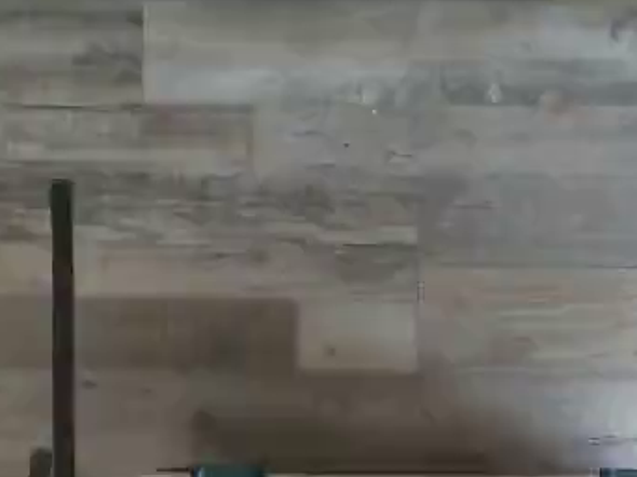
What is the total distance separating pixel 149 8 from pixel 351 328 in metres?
0.336

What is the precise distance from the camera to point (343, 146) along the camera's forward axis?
1.004 metres

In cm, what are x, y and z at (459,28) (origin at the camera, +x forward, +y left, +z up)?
(100.8, -12.5, 18.4)

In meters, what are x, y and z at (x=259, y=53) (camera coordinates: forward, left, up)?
(1.016, 0.052, 0.164)

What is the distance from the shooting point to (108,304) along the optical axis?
1.007 meters

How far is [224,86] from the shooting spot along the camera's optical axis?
1.015 meters

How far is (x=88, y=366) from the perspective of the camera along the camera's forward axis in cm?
100.4

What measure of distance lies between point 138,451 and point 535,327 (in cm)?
36.9

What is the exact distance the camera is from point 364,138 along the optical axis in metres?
1.004

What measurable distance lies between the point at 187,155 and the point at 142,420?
23.9 cm

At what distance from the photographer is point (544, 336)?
0.979 meters

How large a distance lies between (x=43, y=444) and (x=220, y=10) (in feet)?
1.368

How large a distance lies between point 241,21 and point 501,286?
32.9 cm

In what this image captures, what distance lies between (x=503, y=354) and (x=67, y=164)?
423 mm

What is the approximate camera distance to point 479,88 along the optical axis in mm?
1002

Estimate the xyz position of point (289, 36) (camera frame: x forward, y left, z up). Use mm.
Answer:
(1015, 25, 178)

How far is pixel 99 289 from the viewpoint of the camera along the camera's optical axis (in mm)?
1008

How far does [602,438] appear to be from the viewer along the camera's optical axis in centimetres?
96.9
